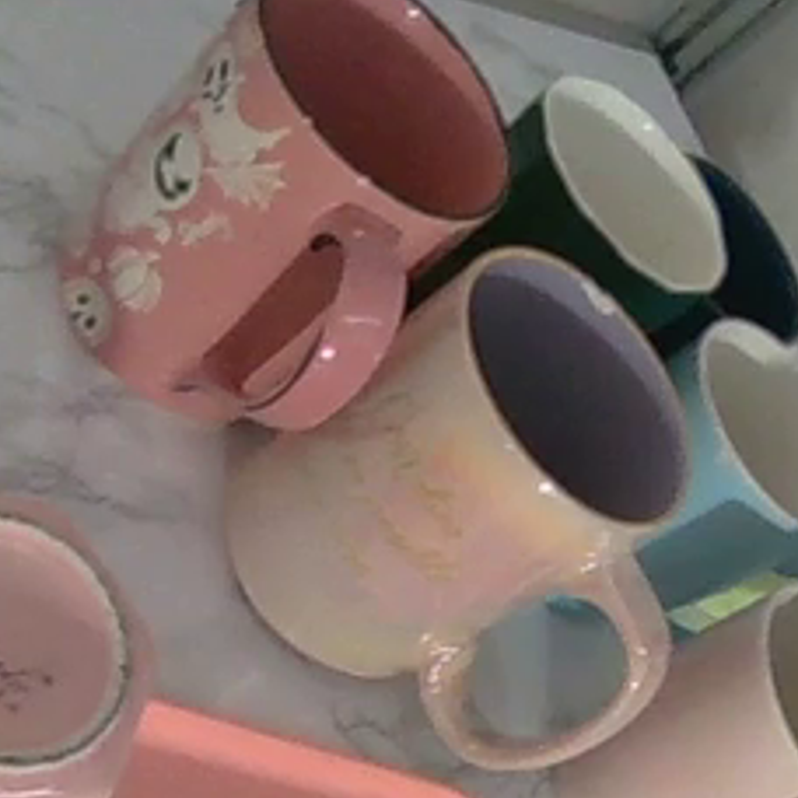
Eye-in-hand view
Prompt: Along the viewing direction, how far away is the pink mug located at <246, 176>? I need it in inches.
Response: About 13.9 in.

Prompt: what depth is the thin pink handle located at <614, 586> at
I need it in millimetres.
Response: Approximately 369 mm.

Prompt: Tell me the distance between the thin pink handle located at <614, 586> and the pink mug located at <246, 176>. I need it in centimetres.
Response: approx 14.4 cm

